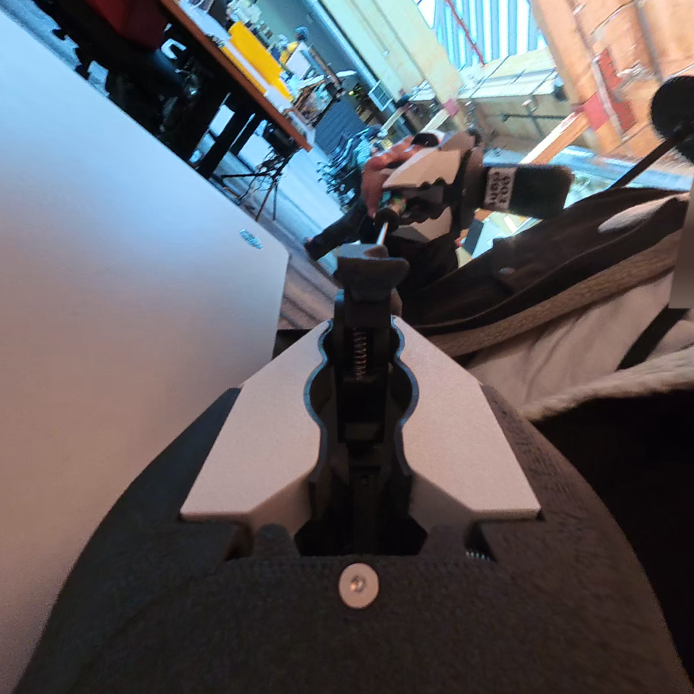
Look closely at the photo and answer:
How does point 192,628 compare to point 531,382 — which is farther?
point 531,382

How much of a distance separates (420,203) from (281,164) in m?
2.572

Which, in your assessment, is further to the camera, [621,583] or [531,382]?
[531,382]

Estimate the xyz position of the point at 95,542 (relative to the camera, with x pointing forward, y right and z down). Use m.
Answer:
(0.061, -0.043, 0.034)

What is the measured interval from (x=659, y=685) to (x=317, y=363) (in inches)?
3.49

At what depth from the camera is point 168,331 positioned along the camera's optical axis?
0.870 feet

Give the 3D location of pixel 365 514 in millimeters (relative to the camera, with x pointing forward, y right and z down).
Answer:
(117, 7, 59)

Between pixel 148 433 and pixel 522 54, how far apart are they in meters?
6.759

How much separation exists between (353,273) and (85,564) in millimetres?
86

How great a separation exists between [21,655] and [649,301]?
0.426 metres

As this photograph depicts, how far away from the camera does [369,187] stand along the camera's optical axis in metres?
0.326

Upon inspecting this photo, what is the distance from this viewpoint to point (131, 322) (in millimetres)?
246

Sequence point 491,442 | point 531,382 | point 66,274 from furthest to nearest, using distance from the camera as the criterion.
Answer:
1. point 531,382
2. point 66,274
3. point 491,442

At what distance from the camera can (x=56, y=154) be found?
1.017 ft

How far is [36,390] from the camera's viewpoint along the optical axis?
177 millimetres

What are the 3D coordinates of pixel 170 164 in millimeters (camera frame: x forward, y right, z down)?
(463, -229, -242)

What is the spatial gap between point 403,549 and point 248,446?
80mm

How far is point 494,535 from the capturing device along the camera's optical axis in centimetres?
5.8

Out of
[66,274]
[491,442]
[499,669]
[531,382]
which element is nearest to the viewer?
[499,669]

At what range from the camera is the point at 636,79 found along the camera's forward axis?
10.428ft

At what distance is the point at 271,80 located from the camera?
202.7 cm

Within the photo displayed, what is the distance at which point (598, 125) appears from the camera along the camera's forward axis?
357.1 cm
